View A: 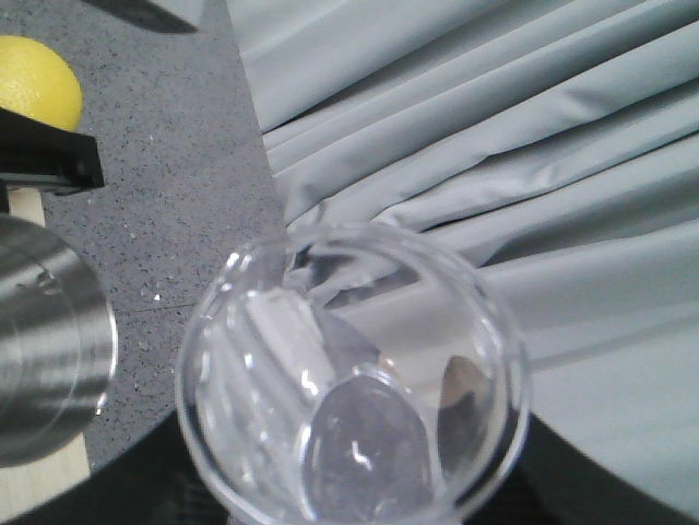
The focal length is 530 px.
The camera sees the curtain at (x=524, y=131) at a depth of 526 mm.
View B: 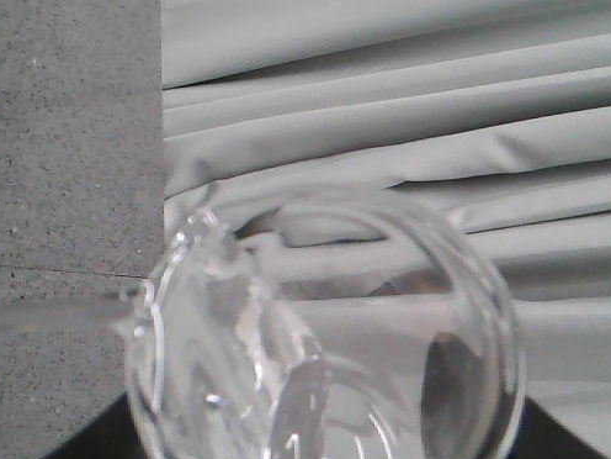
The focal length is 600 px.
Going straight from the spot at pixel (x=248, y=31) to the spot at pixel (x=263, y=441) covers 603 mm.
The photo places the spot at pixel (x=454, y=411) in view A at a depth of 90 mm.
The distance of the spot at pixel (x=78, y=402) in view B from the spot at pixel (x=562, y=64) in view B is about 501 mm.
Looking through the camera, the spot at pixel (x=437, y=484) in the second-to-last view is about 92 mm away.
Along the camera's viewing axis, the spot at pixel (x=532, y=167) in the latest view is 544 mm out.
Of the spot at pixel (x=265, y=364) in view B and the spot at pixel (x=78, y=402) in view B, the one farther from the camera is the spot at pixel (x=78, y=402) in view B.
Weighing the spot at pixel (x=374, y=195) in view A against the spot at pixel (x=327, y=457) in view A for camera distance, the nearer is the spot at pixel (x=327, y=457) in view A.
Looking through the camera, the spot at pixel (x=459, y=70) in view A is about 559 mm away.
